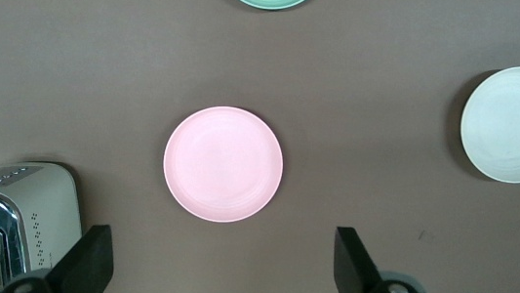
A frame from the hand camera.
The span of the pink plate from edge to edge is 0.200 metres.
